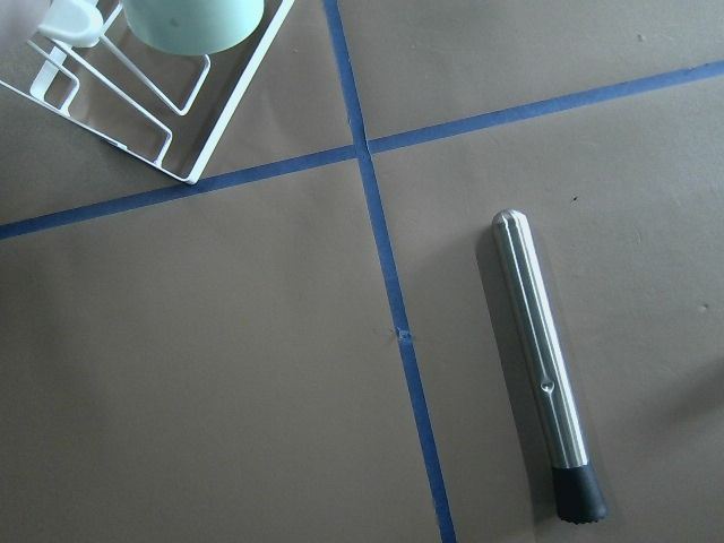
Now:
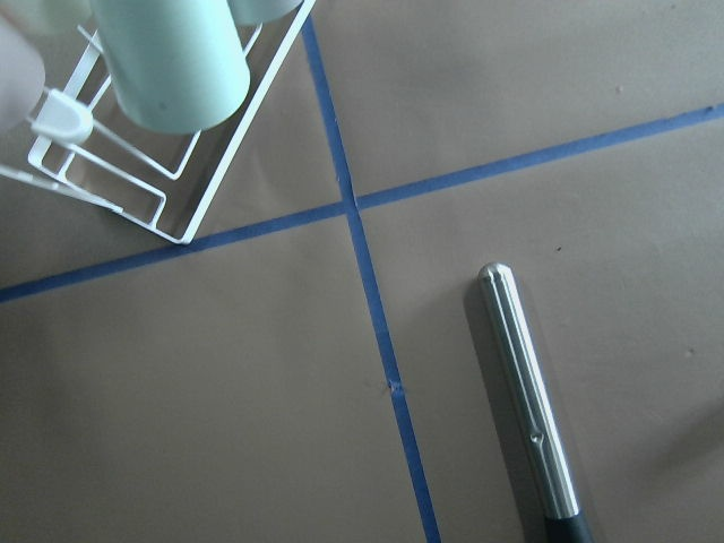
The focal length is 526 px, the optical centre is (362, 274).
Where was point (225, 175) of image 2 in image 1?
[234, 115]
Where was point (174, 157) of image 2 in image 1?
[183, 93]
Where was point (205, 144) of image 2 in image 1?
[214, 80]
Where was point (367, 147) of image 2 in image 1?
[381, 89]
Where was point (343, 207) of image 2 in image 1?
[354, 151]
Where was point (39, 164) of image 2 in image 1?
[41, 99]
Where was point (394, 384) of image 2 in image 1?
[402, 331]
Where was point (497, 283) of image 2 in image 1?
[511, 229]
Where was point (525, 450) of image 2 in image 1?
[534, 400]
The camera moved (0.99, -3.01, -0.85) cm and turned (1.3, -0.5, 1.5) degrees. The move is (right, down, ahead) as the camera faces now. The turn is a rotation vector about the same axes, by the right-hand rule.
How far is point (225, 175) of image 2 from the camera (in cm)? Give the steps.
In image 1: (234, 115)
Lens distortion: small
Corrected for the turn = (234, 115) rotated by (-1.3, 0.5, -1.5) degrees = (236, 132)
Parallax in y = 132 − 175 = -43 px
Pixels from centre = 132 − 274 = -142 px
Depth = (focal length × move down − pixels from centre × move ahead) / parallax = (526 × (-3.01) − (-142) × (-0.85)) / (-43) = (-1583.26 − 120.7) / (-43) = -1703.96 / (-43) = 39.6 cm
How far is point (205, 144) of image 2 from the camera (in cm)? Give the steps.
In image 1: (214, 80)
Lens distortion: small
Corrected for the turn = (214, 80) rotated by (-1.3, 0.5, -1.5) degrees = (215, 98)
Parallax in y = 98 − 144 = -46 px
Pixels from centre = 98 − 274 = -176 px
Depth = (focal length × move down − pixels from centre × move ahead) / parallax = (526 × (-3.01) − (-176) × (-0.85)) / (-46) = (-1583.26 − 149.6) / (-46) = -1732.86 / (-46) = 37.7 cm
